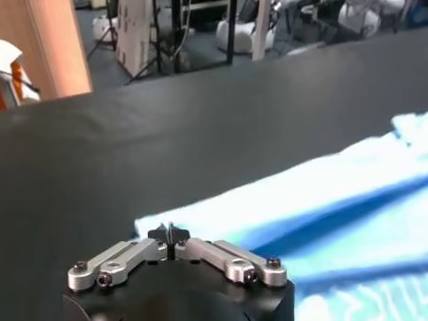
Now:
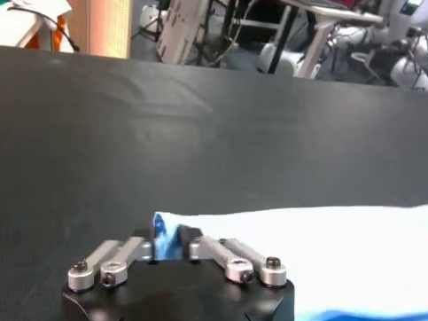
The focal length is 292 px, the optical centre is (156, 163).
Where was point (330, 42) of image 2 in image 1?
[276, 6]
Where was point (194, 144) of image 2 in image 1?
[156, 161]
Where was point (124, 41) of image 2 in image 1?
[81, 64]
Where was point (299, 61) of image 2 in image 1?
[252, 32]
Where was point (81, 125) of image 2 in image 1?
[54, 173]
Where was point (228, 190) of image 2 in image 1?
[191, 195]
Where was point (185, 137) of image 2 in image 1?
[147, 157]
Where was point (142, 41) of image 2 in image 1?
[101, 54]
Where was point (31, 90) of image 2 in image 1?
[3, 152]
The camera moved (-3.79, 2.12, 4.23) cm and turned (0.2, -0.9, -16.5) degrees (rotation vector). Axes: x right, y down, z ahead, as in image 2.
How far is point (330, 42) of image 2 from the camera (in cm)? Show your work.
In image 1: (276, 6)
Lens distortion: small
With the camera's turn undone = (276, 6) rotated by (-0.2, 0.9, 16.5) degrees = (321, 48)
Shift in x = 321 - 330 = -9 px, too small to triangulate
Depth ≈ 185.7 cm
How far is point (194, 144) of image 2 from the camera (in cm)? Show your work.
In image 1: (156, 161)
Lens distortion: small
With the camera's turn undone = (156, 161) rotated by (-0.2, 0.9, 16.5) degrees = (161, 163)
Shift in x = 161 - 194 = -33 px
Pixels from centre = 161 - 156 = 5 px
Depth = (focal length * move right - pixels from centre * move ahead) / shift = (292 * (-3.79) - 5 * 4.23) / (-33) = (-1106.68 - 21.15) / (-33) = -1127.83 / (-33) = 34.2 cm
